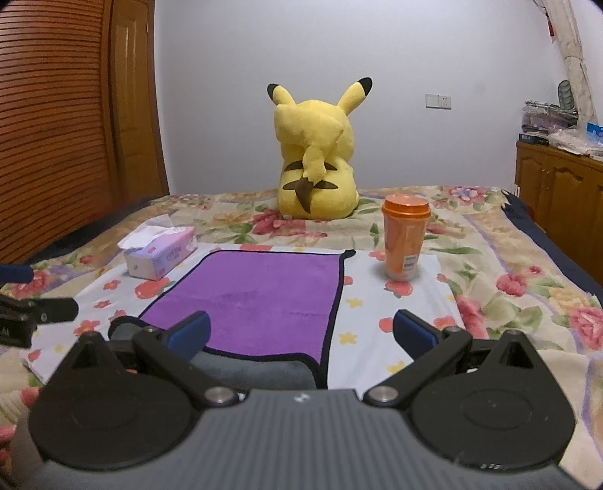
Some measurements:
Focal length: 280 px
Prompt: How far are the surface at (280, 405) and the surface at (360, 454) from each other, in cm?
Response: 2.1 cm

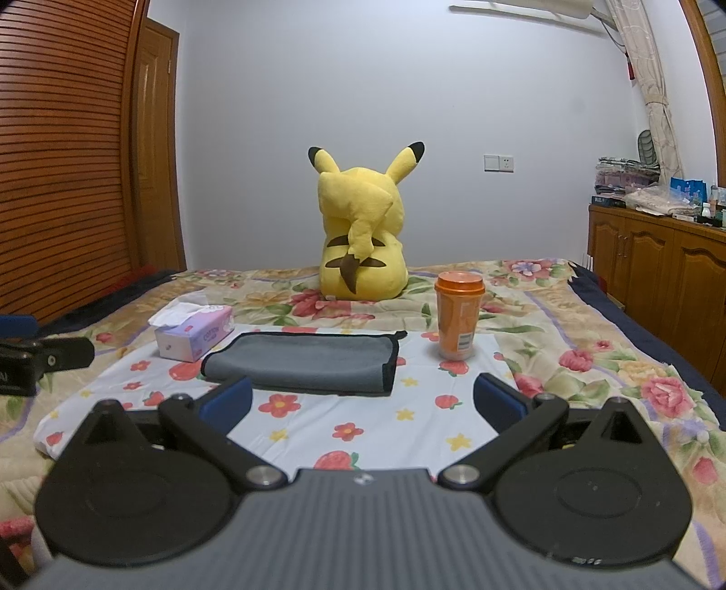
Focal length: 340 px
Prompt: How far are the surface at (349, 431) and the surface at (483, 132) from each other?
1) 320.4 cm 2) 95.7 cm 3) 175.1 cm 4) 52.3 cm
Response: 3) 175.1 cm

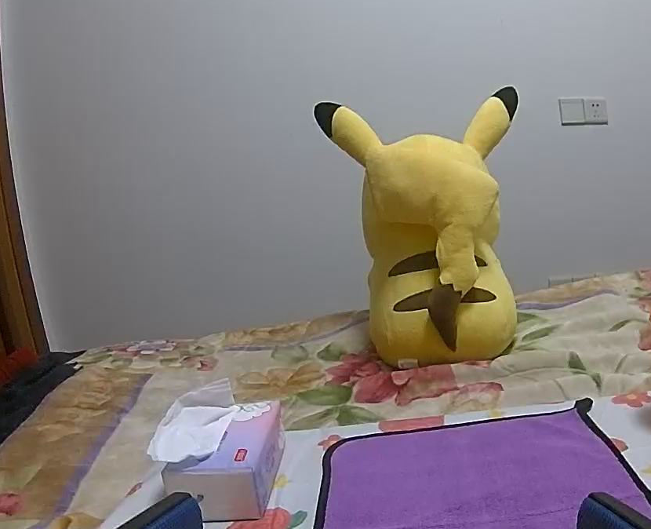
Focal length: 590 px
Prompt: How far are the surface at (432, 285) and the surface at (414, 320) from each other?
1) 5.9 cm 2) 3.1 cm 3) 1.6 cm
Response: 1) 5.9 cm

